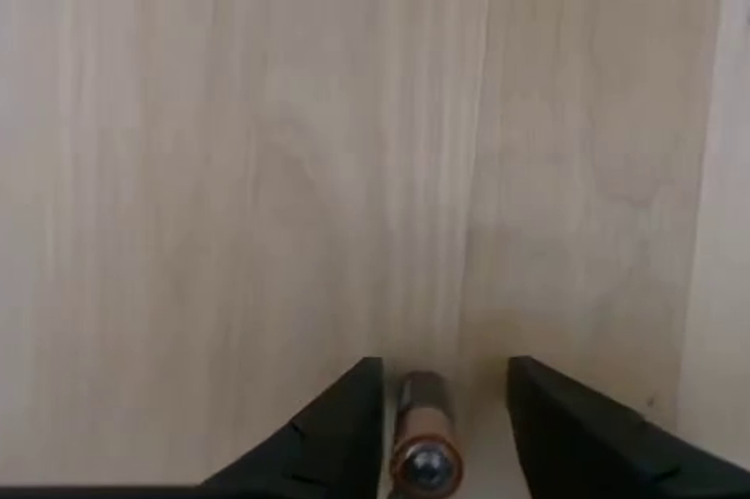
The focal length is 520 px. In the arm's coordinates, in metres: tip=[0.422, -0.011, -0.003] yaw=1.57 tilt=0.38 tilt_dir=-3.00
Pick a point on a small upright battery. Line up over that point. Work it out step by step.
Small upright battery: pixel (423, 463)
Where the gripper would land: (445, 377)
Error right in the image ≈ -0.005 m
Error up in the image ≈ -0.008 m
Image right, in the arm's axes = (cos(yaw), sin(yaw)) = (cos(1.57), sin(1.57)) = (0.001, 1.000)
Image up, in the arm's axes = (-sin(yaw), cos(yaw)) = (-1.000, 0.001)
Move = error right × image right + error up × image up = -0.005 × (0.001, 1.000) + (-0.008) × (-1.000, 0.001) = (0.008, -0.005) m
New position = tip + move = (0.422, -0.011) + (0.008, -0.005) = (0.430, -0.016) m
Distance to move = √(0.008² + (-0.005)²) = 0.009 m
Already lined up (within 0.02 m)? 0.009 < 0.02, so yes
